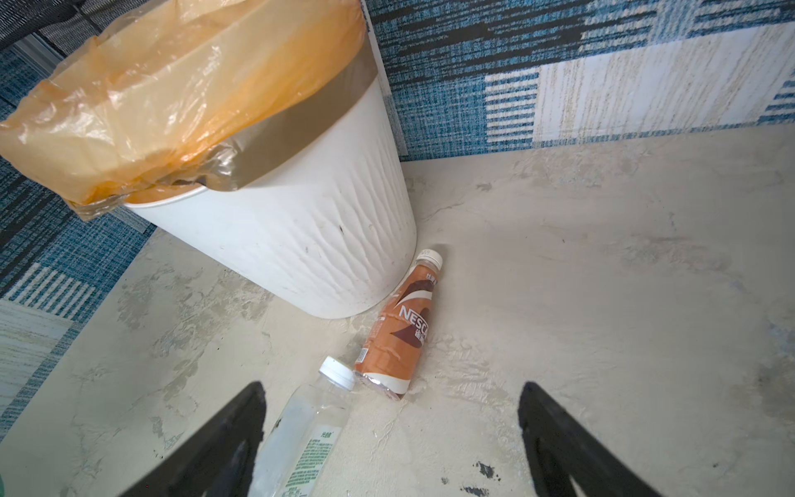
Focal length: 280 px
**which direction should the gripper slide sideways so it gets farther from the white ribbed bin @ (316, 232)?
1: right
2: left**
1: right

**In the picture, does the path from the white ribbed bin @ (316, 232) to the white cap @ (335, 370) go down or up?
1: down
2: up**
1: down

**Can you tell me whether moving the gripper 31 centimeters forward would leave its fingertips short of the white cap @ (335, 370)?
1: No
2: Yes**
1: No

